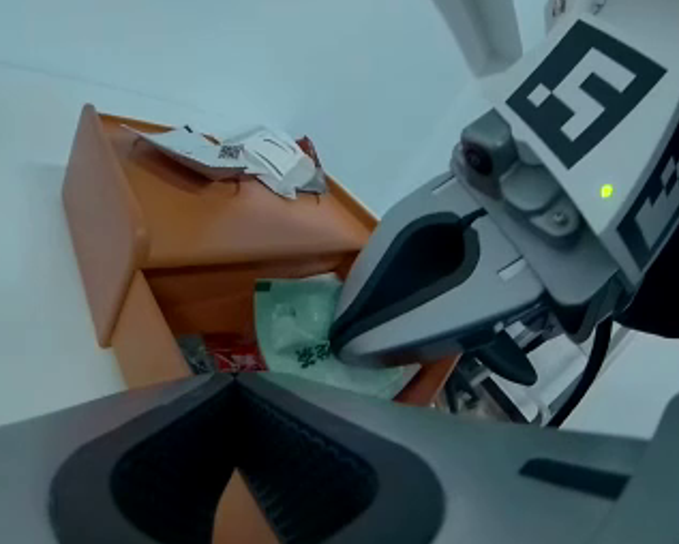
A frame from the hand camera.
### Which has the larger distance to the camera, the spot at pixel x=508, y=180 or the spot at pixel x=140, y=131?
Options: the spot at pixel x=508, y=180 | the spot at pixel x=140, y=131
the spot at pixel x=140, y=131

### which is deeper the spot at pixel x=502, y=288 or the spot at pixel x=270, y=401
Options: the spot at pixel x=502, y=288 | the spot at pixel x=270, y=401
the spot at pixel x=502, y=288

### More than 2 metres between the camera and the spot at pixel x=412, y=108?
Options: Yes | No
No

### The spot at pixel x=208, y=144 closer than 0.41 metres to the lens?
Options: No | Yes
Yes

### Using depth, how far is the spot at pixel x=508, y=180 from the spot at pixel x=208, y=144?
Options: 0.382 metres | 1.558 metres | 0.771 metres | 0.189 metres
0.189 metres

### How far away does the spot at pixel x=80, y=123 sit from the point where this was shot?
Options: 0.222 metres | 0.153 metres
0.153 metres

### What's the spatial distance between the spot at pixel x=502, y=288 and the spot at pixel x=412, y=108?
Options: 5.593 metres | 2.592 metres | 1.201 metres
1.201 metres

